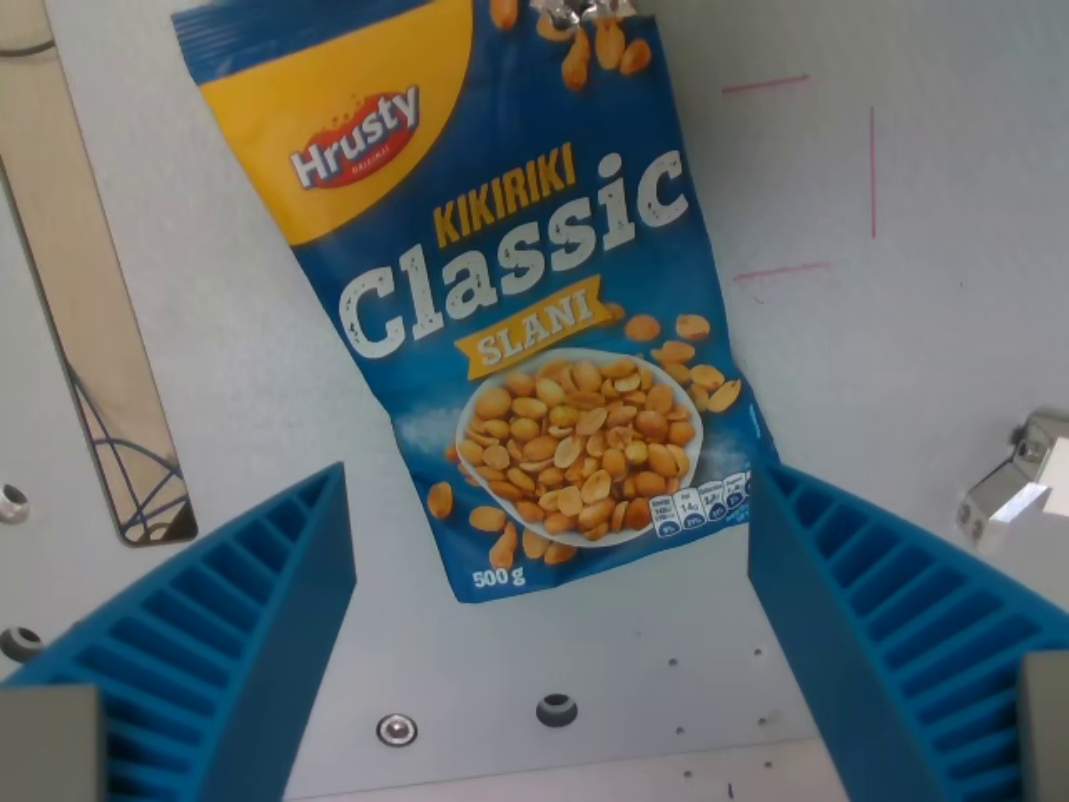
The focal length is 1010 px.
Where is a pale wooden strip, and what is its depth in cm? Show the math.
Position in the image: (84, 284)
Endpoints: (38, 286), (119, 262)
Apparent size = sqrt((119 - 38)^2 + (286 - 262)^2) = 84 px
Real size ≈ 3.1 cm
Distance = focal length * real size / apparent size = 1010 * 3.1 / 84 = 37.3 cm
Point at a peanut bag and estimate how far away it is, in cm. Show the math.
Position in the image: (501, 284)
Endpoints: (326, 312), (695, 198)
Apparent size = sqrt((695 - 326)^2 + (312 - 198)^2) = 386 px
Real size ≈ 13.1 cm
Distance = focal length * real size / apparent size = 1010 * 13.1 / 386 = 34.3 cm
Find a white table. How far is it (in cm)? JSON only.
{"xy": [902, 335], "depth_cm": 38.7}
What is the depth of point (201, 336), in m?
0.379
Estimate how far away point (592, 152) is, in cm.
31.7
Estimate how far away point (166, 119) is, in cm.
34.6
